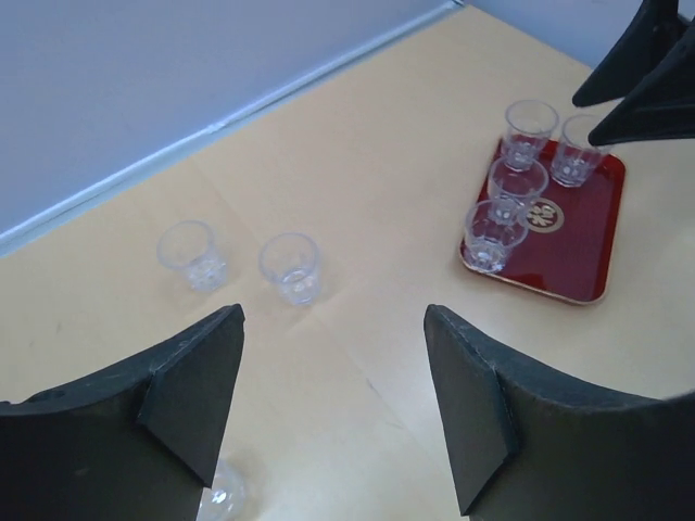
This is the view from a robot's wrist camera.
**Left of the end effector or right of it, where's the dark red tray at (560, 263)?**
Right

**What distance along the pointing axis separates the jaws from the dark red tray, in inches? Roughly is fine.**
Around 9 inches

